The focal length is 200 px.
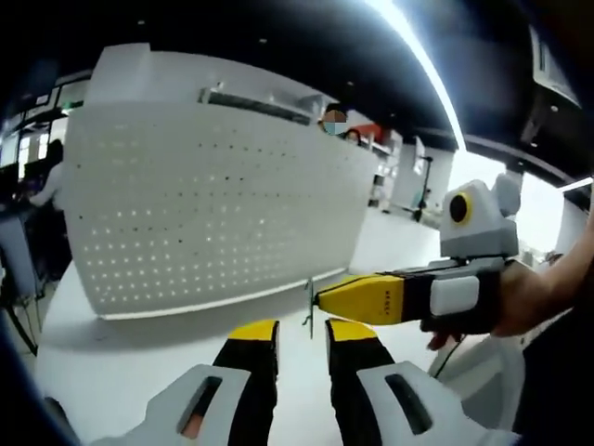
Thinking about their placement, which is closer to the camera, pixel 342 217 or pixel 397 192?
pixel 342 217

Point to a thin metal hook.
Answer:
(309, 318)

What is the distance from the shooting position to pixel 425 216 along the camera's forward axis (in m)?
2.71

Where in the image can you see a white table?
(121,361)

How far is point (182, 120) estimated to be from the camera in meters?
0.22

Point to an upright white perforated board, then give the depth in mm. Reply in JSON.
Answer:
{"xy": [209, 209], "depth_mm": 299}

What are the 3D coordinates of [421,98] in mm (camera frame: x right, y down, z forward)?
(2232, -2340, 2526)

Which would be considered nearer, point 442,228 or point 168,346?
point 442,228

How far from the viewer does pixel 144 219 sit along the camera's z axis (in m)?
0.23

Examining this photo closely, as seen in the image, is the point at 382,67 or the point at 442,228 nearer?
the point at 442,228

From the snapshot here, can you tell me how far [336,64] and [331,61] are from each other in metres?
0.09

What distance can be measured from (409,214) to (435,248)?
1.13 metres

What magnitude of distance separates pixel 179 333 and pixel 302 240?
32.9 cm

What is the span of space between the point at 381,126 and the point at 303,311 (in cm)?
477.0

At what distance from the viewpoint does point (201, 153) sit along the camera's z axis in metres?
0.26

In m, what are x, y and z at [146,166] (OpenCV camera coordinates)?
(-0.221, -0.087, 0.211)

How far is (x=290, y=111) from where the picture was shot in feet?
7.95

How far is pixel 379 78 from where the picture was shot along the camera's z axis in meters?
2.33

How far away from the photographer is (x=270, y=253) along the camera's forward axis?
1.343ft

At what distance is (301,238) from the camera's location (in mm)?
450
